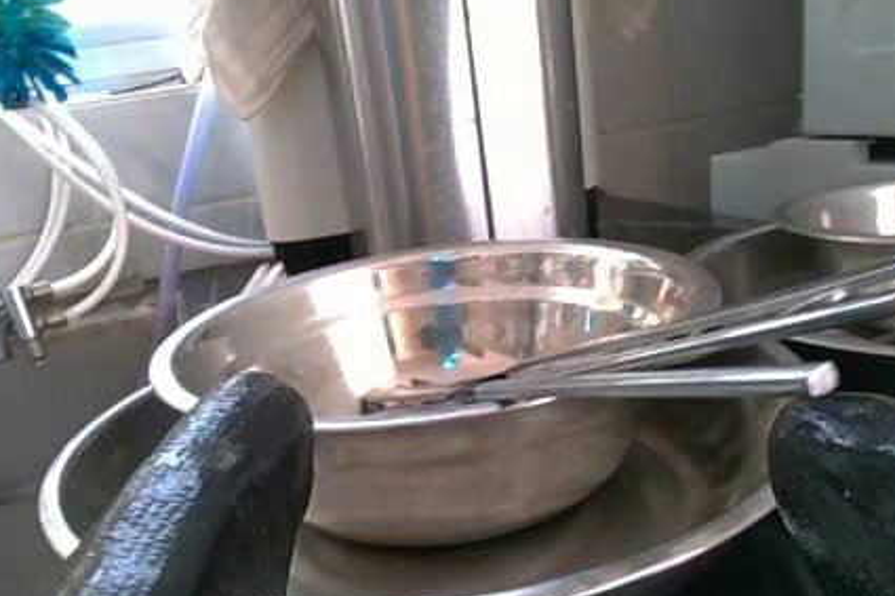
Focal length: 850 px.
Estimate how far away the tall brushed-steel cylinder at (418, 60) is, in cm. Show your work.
Real span ≈ 10.7 cm
Opposite edges: (334, 67), (573, 49)
Apparent span = √((573 - 334)² + (67 - 49)²) = 240 px
Depth = focal length · real span / apparent span = 850 · 10.7 / 240 = 37.9 cm
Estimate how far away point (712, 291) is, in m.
0.21
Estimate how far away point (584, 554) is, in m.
0.20
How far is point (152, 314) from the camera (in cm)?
53.6
